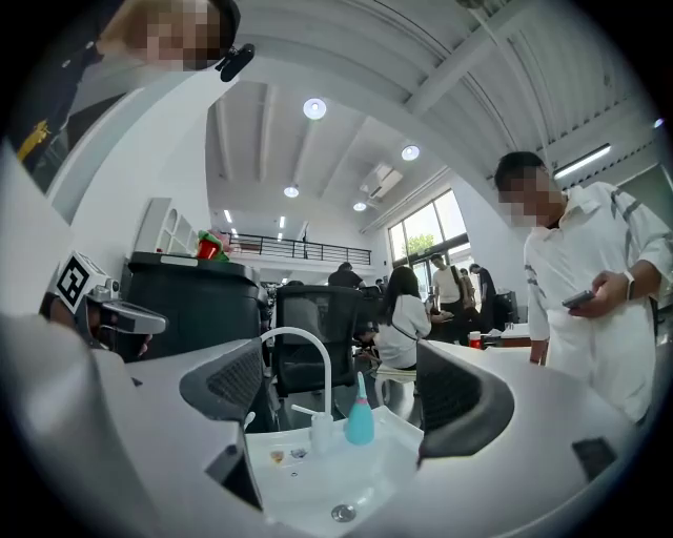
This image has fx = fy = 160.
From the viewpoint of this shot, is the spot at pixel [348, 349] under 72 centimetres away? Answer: No.
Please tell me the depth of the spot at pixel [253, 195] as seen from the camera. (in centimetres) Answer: 581.1 centimetres.
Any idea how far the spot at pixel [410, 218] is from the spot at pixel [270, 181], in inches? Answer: 235.1 inches.
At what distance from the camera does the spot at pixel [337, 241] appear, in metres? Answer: 7.296 metres.
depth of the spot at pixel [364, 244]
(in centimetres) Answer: 767.5 centimetres.
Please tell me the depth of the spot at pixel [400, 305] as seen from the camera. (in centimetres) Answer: 104.3 centimetres.
